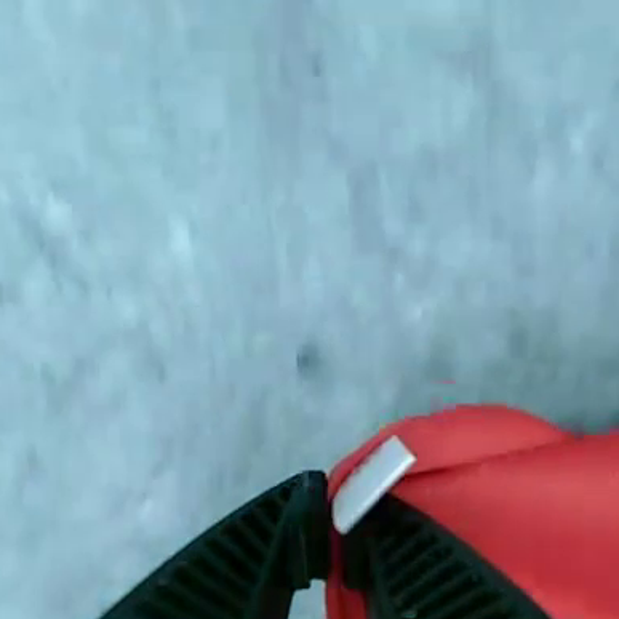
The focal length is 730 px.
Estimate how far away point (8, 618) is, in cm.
19.6
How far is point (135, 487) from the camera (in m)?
0.174
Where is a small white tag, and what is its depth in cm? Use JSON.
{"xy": [391, 459], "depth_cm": 12.5}
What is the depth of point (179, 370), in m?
0.159
